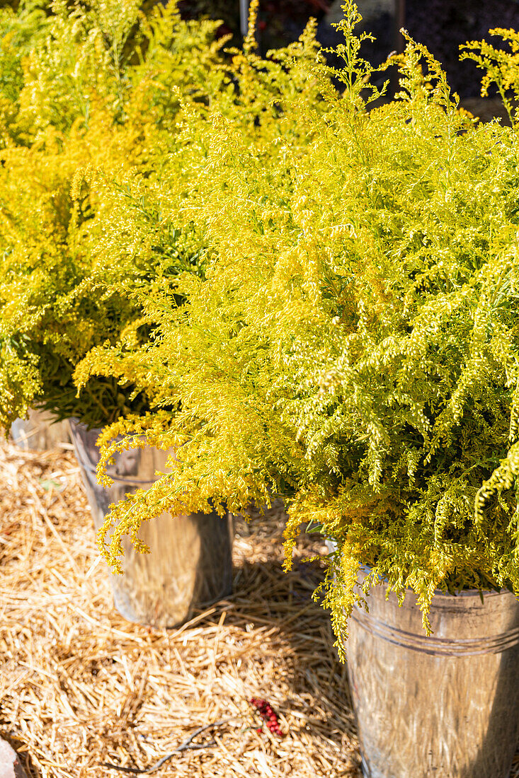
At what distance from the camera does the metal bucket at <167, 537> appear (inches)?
64.8
